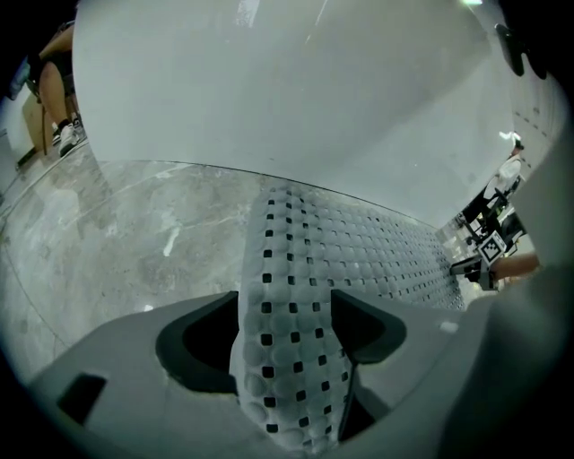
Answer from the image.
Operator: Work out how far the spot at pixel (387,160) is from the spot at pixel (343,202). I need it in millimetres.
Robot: around 142 mm
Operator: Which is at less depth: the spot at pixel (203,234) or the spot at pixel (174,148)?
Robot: the spot at pixel (203,234)
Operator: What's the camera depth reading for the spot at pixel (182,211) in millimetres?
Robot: around 167 mm
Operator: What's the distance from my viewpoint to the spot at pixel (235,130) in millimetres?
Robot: around 196 mm
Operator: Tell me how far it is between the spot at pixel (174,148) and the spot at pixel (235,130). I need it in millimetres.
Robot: around 134 mm
